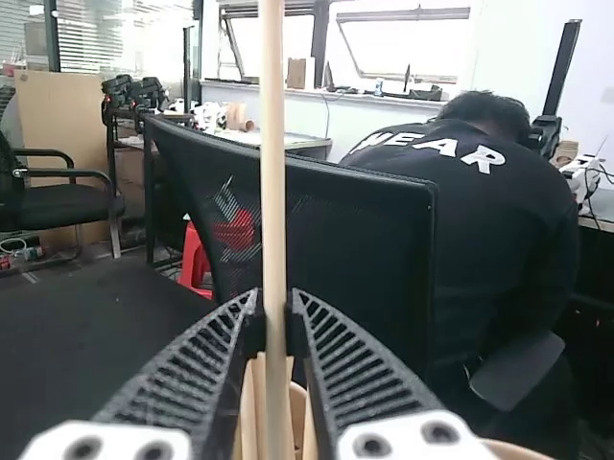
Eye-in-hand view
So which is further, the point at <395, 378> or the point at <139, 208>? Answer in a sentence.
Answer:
Looking at the point at <395, 378> and the point at <139, 208>, the one further back is the point at <139, 208>.
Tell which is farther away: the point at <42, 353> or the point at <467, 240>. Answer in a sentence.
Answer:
Of the point at <42, 353> and the point at <467, 240>, the more distant from the viewpoint is the point at <467, 240>.
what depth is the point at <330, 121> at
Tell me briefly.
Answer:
The point at <330, 121> sits 2.44 m from the camera.
